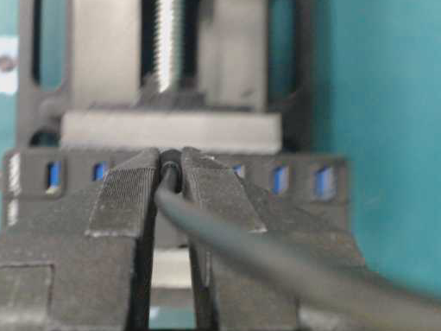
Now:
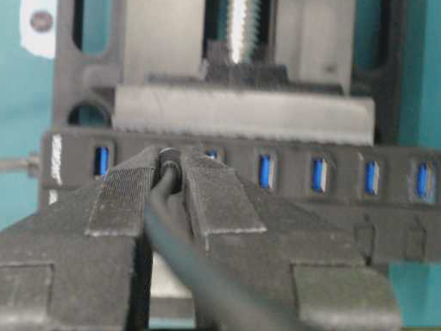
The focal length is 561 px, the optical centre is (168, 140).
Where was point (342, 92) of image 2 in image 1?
[253, 112]
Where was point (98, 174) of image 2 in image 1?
[51, 186]
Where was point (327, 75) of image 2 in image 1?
[244, 98]
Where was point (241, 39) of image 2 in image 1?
[168, 70]
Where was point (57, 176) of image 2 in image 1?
[14, 190]
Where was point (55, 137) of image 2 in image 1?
[14, 156]
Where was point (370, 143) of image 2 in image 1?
[277, 152]
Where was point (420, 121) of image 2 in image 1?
[332, 137]
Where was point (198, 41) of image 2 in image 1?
[134, 74]
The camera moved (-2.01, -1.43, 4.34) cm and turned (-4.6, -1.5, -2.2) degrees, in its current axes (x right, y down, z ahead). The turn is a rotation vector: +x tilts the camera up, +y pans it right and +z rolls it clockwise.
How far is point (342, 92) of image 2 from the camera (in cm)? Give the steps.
Match in image 1: (253, 112)
Lens distortion: small
Without the rotation = (253, 112) rotated by (4.6, 1.5, 2.2) degrees = (271, 70)
Shift in x = 271 − 342 = -71 px
Pixels from centre = 271 − 168 = 103 px
Depth = (focal length × move right − pixels from centre × move ahead) / shift = (561 × (-2.01) − 103 × 4.34) / (-71) = (-1127.61 − 447.02) / (-71) = -1574.63 / (-71) = 22.2 cm
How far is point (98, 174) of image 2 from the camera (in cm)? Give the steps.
Match in image 1: (51, 186)
Lens distortion: small
Without the rotation = (51, 186) rotated by (4.6, 1.5, 2.2) degrees = (66, 137)
Shift in y = 137 − 174 = -37 px
Pixels from centre = 137 − 140 = -3 px
Depth = (focal length × move down − pixels from centre × move ahead) / shift = (561 × (-1.43) − (-3) × 4.34) / (-37) = (-802.23 − (-13.02)) / (-37) = -789.21 / (-37) = 21.3 cm
